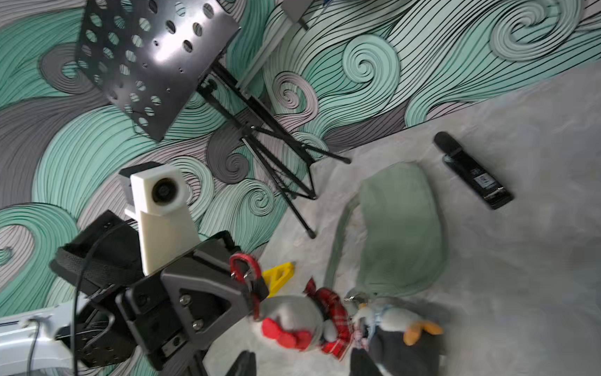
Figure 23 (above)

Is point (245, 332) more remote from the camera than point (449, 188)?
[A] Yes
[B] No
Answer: A
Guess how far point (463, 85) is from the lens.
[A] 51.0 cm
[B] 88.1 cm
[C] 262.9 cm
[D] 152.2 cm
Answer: A
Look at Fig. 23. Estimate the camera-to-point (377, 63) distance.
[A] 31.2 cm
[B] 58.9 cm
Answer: B
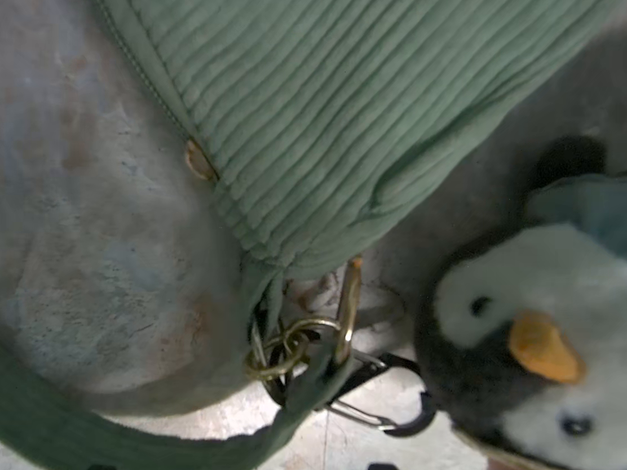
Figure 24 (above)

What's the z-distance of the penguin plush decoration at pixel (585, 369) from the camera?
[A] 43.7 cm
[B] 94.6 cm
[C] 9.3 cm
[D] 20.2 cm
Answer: C
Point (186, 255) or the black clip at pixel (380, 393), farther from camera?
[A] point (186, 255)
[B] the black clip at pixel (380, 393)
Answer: B
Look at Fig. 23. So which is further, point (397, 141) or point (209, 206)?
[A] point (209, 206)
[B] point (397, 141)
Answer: A
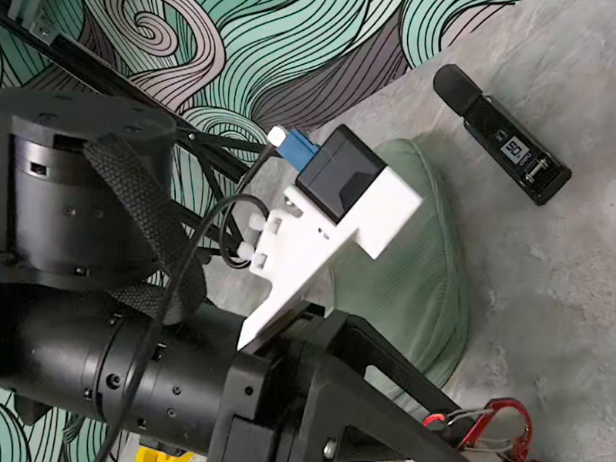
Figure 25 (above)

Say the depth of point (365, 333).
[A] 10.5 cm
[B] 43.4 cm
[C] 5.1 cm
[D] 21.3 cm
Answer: D
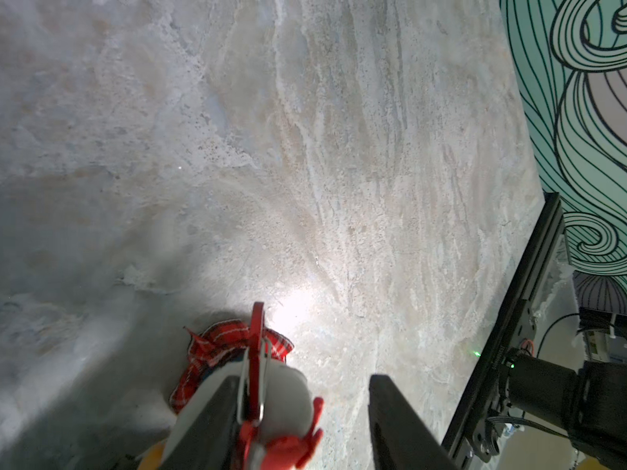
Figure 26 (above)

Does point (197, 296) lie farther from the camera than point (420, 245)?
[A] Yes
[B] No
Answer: B
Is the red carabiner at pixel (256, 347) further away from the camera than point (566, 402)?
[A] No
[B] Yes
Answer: A
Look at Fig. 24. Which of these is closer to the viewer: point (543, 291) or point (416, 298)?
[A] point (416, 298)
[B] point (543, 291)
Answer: B
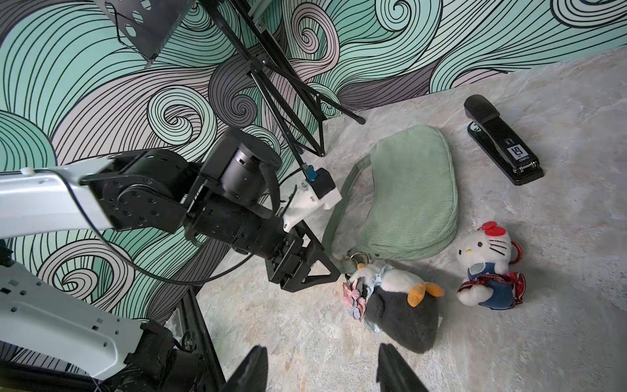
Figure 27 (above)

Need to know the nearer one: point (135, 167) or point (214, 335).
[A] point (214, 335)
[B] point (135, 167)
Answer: B
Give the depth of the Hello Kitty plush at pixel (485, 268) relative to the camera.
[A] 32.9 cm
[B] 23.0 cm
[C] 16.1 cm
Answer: B
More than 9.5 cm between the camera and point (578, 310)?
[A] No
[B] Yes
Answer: B
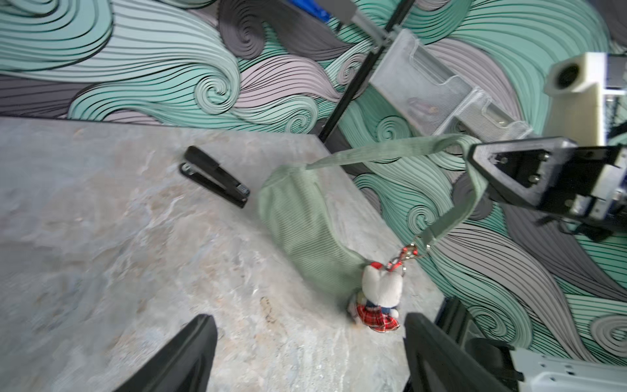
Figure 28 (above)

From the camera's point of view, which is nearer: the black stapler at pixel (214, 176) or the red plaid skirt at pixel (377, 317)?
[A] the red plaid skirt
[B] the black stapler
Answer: A
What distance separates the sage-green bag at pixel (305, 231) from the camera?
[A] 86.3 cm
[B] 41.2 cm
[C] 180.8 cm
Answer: B
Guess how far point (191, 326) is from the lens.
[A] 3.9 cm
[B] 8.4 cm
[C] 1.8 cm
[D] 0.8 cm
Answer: B
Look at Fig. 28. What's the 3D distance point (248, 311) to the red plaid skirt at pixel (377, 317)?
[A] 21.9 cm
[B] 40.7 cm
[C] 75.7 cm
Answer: A
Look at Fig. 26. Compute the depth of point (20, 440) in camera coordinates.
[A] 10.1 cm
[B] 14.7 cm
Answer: A
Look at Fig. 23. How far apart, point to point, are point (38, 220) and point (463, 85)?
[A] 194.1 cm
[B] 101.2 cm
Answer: B
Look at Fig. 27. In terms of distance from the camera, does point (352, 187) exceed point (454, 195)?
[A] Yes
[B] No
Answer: A
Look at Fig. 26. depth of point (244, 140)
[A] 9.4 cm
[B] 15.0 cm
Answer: B
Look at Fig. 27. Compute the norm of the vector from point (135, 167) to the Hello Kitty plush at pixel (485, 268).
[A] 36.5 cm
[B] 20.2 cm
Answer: A
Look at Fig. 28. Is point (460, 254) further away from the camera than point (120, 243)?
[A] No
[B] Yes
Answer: B
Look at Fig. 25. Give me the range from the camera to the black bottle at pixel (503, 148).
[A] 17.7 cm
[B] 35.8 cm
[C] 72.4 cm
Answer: B
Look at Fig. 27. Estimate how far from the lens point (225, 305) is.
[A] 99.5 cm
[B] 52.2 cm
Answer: B
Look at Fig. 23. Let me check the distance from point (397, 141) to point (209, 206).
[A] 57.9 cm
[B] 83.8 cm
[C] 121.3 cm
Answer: A
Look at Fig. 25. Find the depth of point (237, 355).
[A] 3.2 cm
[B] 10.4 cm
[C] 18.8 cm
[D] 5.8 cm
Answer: C
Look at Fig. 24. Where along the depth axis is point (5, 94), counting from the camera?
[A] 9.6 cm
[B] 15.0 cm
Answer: A
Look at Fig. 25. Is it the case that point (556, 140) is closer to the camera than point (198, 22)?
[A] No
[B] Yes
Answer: B
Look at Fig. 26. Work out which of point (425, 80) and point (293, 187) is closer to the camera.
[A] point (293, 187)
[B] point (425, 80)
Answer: A
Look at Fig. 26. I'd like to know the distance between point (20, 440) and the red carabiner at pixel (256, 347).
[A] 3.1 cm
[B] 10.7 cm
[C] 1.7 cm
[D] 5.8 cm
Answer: B
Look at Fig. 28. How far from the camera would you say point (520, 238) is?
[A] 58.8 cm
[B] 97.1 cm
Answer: A
